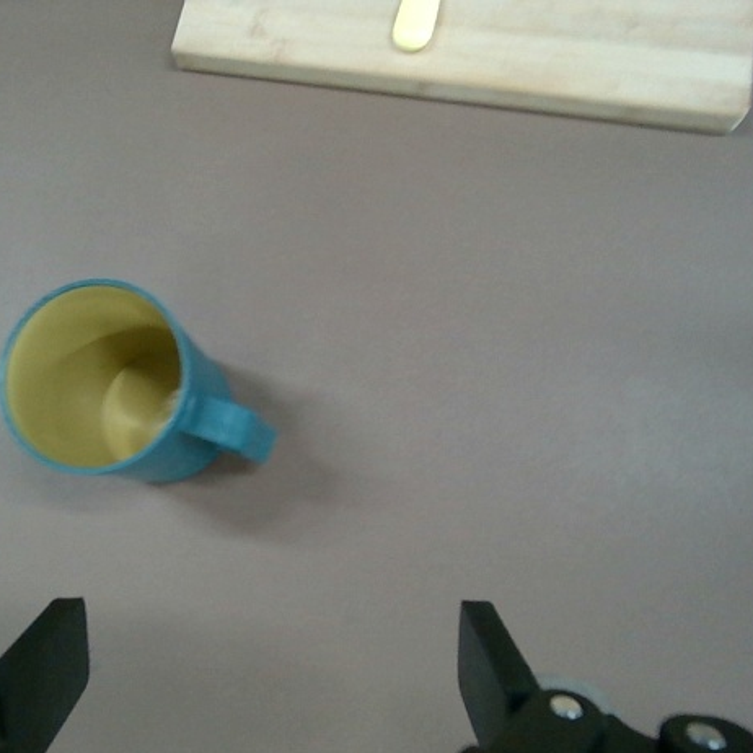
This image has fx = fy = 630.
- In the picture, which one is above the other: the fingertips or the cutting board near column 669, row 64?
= the cutting board near column 669, row 64
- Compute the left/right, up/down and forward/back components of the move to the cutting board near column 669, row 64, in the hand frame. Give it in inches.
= right 8.2; up 9.1; forward 8.1
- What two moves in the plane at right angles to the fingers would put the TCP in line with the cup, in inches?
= left 4.1; up 2.0
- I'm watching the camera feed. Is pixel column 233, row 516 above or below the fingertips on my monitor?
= above
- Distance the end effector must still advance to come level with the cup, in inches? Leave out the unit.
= 7.5
